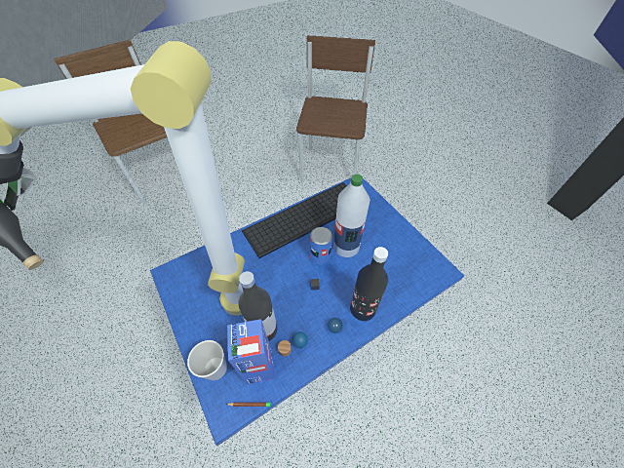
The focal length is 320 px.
### Please report the distance between the lens and the surface at 230,356. Roughly is fine.
Around 63 cm.

### What depth does the camera see the cup at pixel 208,361 at? Roughly is fine.
Maybe 84 cm.

### please estimate depth for the bottle at pixel 370,287
Roughly is fine.
About 75 cm.

### Calculate the distance from the keyboard at pixel 293,221 to the surface at 175,352. Roughly is fine.
Around 106 cm.

### How far do you reckon the cup at pixel 208,361 is from the bottle at pixel 370,287? Roughly is fine.
My estimate is 47 cm.

